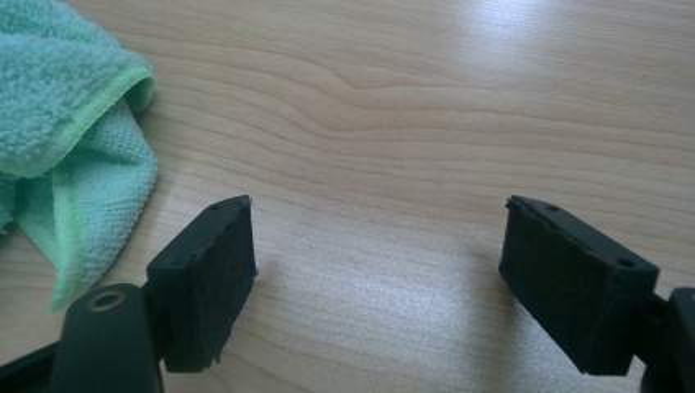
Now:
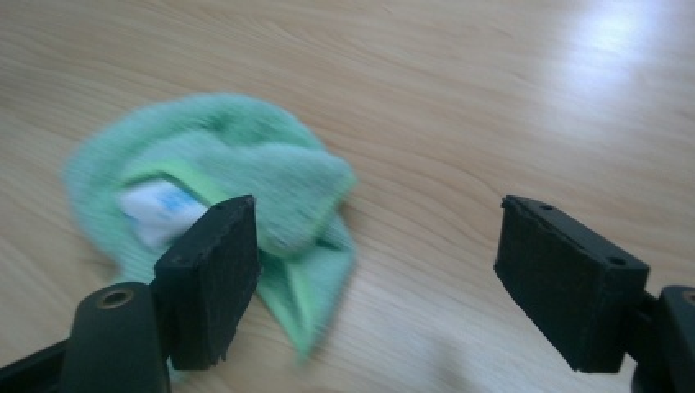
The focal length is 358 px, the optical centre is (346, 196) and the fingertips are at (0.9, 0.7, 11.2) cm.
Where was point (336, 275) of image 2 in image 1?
[130, 195]
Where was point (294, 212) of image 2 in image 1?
[30, 110]
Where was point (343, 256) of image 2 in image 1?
[138, 170]
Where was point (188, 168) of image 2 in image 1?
out of view
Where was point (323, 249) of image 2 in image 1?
[105, 164]
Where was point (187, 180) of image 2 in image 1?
out of view
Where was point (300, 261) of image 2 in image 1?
[69, 180]
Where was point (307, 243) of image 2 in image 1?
[57, 150]
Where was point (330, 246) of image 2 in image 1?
[116, 159]
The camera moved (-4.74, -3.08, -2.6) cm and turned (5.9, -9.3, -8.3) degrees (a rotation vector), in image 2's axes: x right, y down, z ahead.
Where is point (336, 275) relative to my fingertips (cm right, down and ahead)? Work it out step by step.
In image 1: (130, 195)
Lens distortion: small
Without the rotation = (130, 195) rotated by (-5.9, 9.3, 8.3) degrees = (202, 206)
Disparity in x = 202 − 336 = -134 px
Pixels from centre = 202 − 346 = -144 px
Depth = (focal length × move right − pixels from centre × move ahead) / disparity = (358 × (-4.74) − (-144) × (-2.6)) / (-134) = (-1696.92 − 374.4) / (-134) = -2071.32 / (-134) = 15.5 cm
Right of the camera = (x − centre x) × depth / focal length = (336 − 346) × 15.5 / 358 = -0.4 cm
Down from the camera = (y − centre y) × depth / focal length = (275 − 196) × 15.5 / 358 = 3.4 cm
Offset = (right, down, depth) − fingertips = (-0.4, 3.4, 15.5) − (0.9, 0.7, 11.2) = (-1.3, 2.7, 4.3) cm
Between the fingers? no
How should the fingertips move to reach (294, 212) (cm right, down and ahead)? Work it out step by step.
In image 1: (30, 110)
Lens distortion: small
Without the rotation = (30, 110) rotated by (-5.9, 9.3, 8.3) degrees = (137, 121)
Disparity in x = 137 − 294 = -157 px
Pixels from centre = 137 − 346 = -209 px
Depth = (focal length × move right − pixels from centre × move ahead) / disparity = (358 × (-4.74) − (-209) × (-2.6)) / (-157) = (-1696.92 − 543.4) / (-157) = -2240.32 / (-157) = 14.3 cm
Right of the camera = (x − centre x) × depth / focal length = (294 − 346) × 14.3 / 358 = -2.1 cm
Down from the camera = (y − centre y) × depth / focal length = (212 − 196) × 14.3 / 358 = 0.6 cm
Offset = (right, down, depth) − fingertips = (-2.1, 0.6, 14.3) − (0.9, 0.7, 11.2) = (-3.0, -0.1, 3.1) cm
Between the fingers? no
